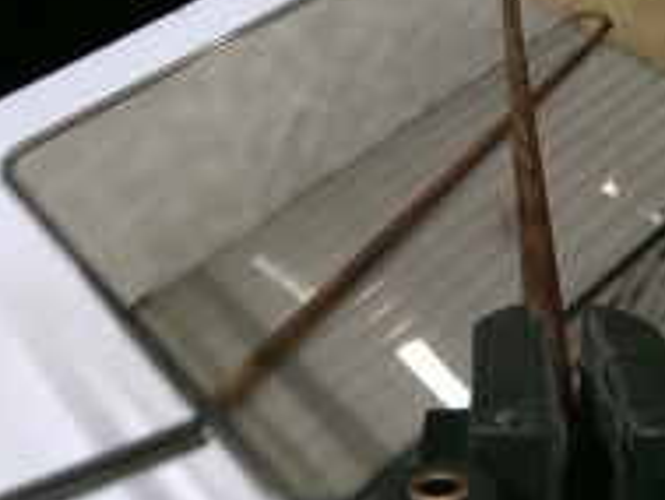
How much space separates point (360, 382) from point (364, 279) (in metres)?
0.043

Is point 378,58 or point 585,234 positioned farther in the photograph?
point 378,58

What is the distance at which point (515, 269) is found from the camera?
0.268 m

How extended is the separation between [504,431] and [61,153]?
20.6 cm

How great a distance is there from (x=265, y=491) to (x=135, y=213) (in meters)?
0.103

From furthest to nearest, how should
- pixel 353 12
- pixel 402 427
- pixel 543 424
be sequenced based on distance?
pixel 353 12 → pixel 402 427 → pixel 543 424

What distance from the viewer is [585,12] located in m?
0.356

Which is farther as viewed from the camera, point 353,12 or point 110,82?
point 110,82

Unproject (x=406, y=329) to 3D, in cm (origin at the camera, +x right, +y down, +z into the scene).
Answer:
(2.6, 2.7, 26.2)

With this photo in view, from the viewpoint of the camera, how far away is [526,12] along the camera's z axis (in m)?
0.345

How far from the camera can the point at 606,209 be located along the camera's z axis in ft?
0.913

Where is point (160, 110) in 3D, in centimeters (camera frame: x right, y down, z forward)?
(-5.2, -4.3, 26.0)

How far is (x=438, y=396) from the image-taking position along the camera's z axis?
241mm

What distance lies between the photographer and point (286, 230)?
304 mm

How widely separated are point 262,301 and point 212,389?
3.7 cm

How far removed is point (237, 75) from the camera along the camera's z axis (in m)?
0.271

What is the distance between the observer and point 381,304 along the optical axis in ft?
0.889

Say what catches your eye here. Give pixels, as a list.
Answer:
- brown chopstick (529, 188)
